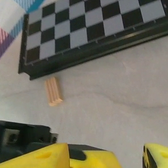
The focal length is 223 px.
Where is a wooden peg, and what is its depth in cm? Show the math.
Location: (54, 90)
Opposite edges: (50, 77), (56, 105)
Apparent size = √((56 − 50)² + (105 − 77)²) = 29 px
True size ≈ 6.5 cm
Depth = focal length × true size ÷ apparent size = 223 × 6.5 ÷ 29 = 50.0 cm
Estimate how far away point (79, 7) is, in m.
0.511
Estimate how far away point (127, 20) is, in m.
0.437
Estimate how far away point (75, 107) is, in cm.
45.0
